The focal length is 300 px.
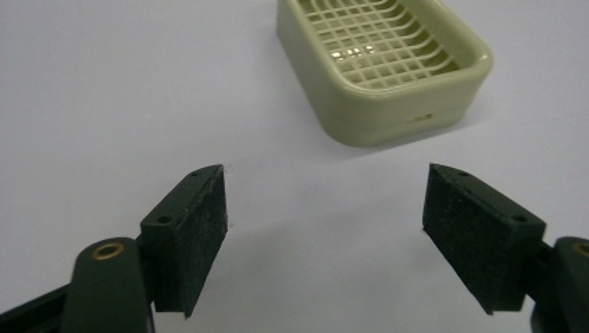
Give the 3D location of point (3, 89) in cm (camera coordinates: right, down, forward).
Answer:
(-16.9, -4.5, 17.5)

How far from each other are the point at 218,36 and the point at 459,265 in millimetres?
192

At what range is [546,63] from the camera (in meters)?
0.19

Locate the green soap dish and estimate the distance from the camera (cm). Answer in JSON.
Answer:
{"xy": [382, 65], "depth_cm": 16.4}

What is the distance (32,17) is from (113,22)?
5.8 cm

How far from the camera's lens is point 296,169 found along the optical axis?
0.15 metres

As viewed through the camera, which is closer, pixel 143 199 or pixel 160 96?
pixel 143 199

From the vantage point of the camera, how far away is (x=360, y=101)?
0.14m

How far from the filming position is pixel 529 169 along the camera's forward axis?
0.491ft

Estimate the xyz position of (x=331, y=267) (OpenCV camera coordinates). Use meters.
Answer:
(0.015, 0.041, 0.124)

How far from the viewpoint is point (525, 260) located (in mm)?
68

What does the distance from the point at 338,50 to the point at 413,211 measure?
9.7 centimetres

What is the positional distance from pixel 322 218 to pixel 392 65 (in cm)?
9.4

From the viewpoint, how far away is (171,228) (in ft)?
0.21

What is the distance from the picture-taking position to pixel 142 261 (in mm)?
66

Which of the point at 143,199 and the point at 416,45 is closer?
the point at 143,199

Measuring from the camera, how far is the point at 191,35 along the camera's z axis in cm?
20.3

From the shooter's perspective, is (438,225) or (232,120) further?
(232,120)
